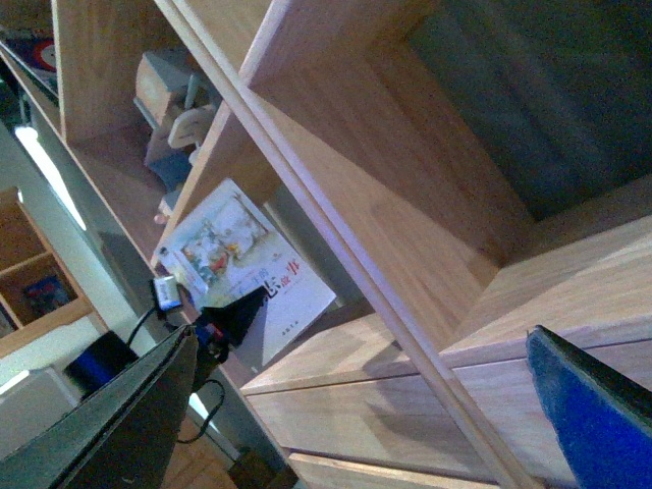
forward reach from the jaw tips to the paperback	34.1 centimetres
the paperback left-right relation to gripper	Left
